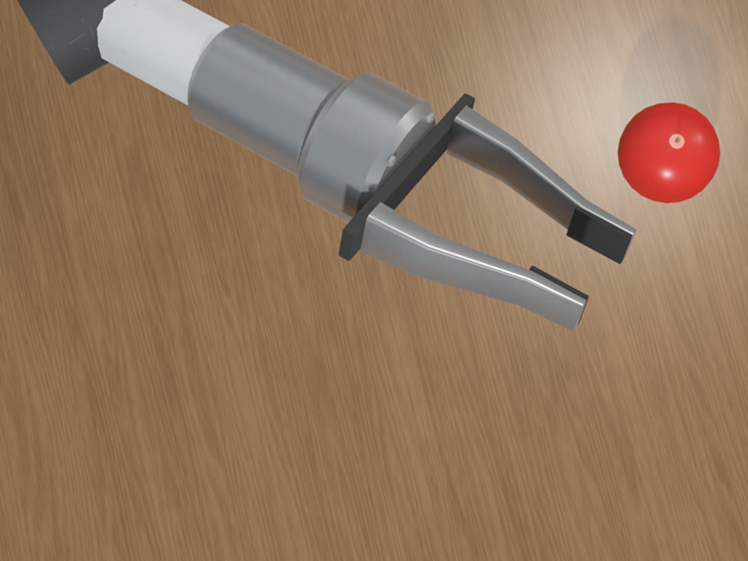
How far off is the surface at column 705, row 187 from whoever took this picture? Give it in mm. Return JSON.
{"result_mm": 958}

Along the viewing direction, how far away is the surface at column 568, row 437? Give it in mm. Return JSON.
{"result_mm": 967}

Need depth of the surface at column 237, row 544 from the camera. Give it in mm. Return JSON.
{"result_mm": 959}

